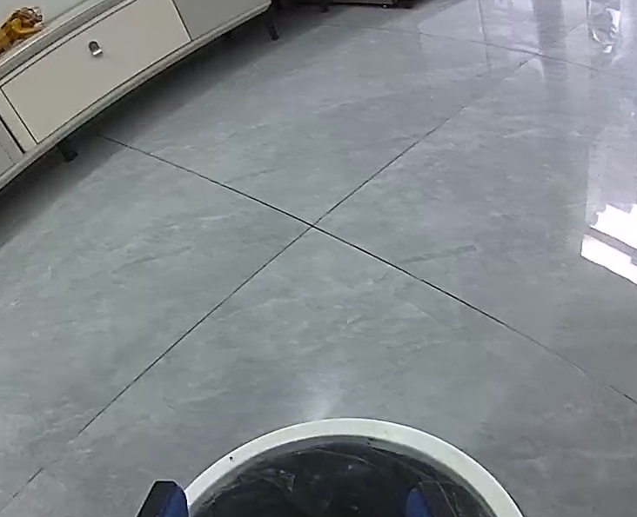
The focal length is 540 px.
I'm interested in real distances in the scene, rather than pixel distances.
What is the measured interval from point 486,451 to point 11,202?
4.930 feet

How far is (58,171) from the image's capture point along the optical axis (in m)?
1.489

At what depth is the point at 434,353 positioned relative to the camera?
0.678 meters

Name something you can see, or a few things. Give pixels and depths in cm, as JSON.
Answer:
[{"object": "long white cabinet", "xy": [97, 51], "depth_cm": 135.8}]

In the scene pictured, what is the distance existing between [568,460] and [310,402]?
33.3 centimetres

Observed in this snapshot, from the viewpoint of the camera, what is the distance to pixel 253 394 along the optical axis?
0.703m

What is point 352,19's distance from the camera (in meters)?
1.719

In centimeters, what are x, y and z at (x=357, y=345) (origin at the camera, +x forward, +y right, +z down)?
(72.1, 5.3, 11.8)

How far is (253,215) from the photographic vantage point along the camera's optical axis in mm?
1005

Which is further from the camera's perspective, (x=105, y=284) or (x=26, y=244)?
(x=26, y=244)

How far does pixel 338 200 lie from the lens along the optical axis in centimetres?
97.0

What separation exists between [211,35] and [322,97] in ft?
1.764

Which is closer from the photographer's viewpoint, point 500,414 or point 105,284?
point 500,414

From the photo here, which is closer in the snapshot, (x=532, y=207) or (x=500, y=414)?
(x=500, y=414)

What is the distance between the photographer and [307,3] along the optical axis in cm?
193.5

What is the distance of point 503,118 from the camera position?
1.049 metres

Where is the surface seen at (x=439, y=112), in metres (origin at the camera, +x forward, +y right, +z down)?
(1.121, 0.260, -0.325)

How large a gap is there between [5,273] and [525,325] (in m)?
1.153
